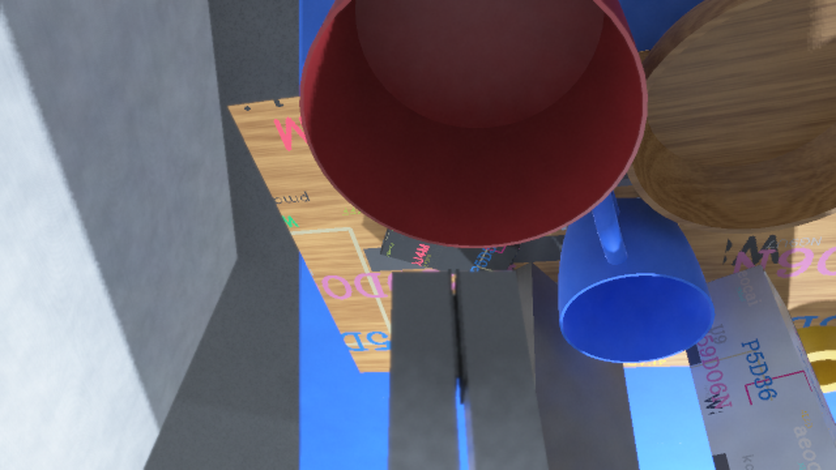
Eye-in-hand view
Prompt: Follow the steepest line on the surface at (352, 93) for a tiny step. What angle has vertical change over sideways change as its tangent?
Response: about 87 deg

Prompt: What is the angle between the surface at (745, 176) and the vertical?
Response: about 31 deg

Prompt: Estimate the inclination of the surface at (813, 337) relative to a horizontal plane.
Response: about 90 deg

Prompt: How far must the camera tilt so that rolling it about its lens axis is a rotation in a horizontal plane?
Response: about 45 deg

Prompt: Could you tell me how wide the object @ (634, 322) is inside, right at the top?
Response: about 7.2 centimeters

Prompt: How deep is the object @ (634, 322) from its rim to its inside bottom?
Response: about 5.8 centimeters

